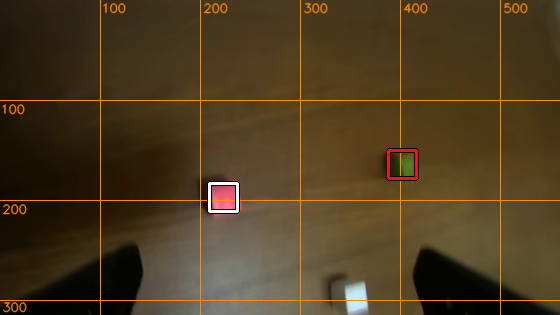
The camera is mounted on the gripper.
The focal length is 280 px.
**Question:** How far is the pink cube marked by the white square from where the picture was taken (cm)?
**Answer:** approx. 24.9 centimetres

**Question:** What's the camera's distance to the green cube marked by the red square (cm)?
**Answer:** approx. 34.5 centimetres

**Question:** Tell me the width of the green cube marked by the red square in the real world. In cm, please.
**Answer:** approx. 4.3 centimetres

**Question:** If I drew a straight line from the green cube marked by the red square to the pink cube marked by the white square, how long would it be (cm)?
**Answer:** approx. 22.4 centimetres

